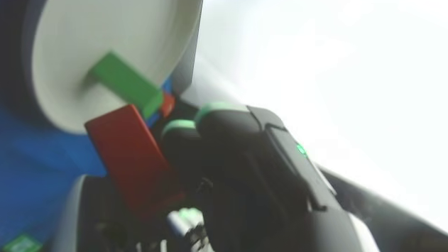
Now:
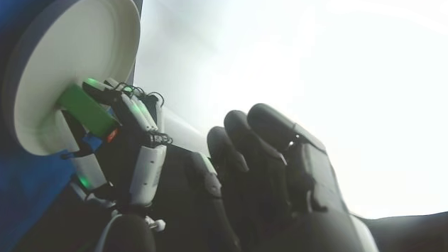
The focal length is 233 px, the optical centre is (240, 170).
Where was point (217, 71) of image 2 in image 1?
[293, 38]
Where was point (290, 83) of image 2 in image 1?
[391, 59]
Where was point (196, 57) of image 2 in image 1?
[268, 19]
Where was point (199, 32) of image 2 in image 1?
out of view
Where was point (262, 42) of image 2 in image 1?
[363, 0]
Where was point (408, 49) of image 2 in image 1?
out of view
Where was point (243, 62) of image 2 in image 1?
[330, 27]
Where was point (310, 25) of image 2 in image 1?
out of view
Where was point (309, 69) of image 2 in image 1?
[425, 41]
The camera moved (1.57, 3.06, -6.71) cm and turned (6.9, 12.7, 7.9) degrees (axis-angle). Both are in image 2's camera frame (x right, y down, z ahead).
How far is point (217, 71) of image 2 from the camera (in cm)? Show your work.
Same point in image 1: (293, 38)
Lens distortion: small
Corrected for the turn = (293, 38) rotated by (-6.9, -12.7, -7.9) degrees = (224, 73)
Disparity in x = 224 - 217 = 7 px, too small to triangulate
Estimated depth ≈ 42.6 cm
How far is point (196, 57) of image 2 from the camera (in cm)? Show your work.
Same point in image 1: (268, 19)
Lens distortion: small
Corrected for the turn = (268, 19) rotated by (-6.9, -12.7, -7.9) degrees = (198, 56)
Disparity in x = 198 - 196 = 2 px, too small to triangulate
Estimated depth ≈ 41.1 cm
